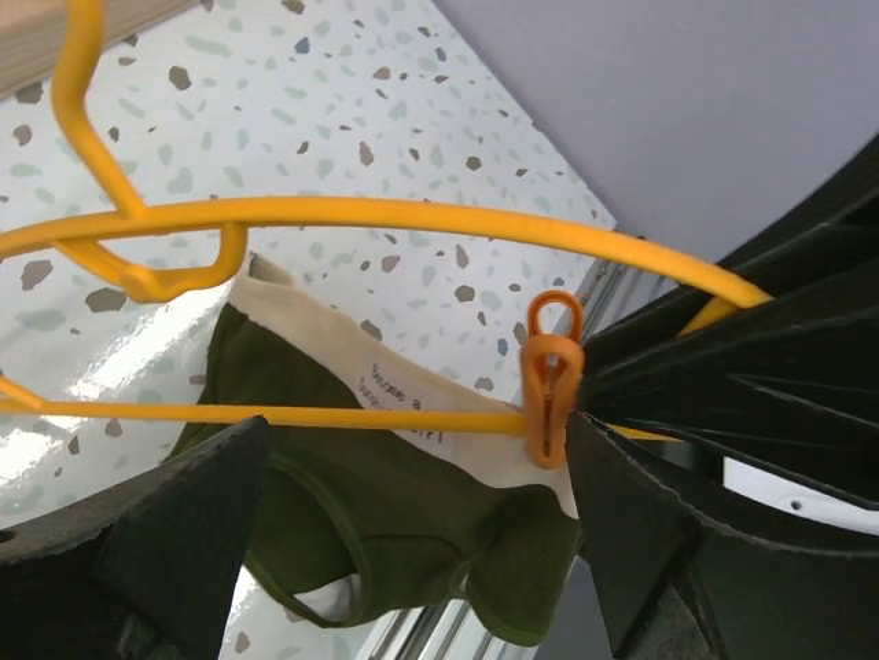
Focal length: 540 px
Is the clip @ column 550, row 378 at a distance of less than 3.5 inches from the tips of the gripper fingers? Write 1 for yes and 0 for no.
1
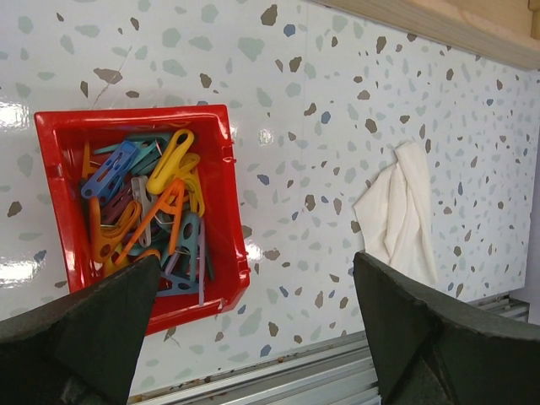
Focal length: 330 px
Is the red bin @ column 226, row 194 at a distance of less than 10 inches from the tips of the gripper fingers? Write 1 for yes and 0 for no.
1
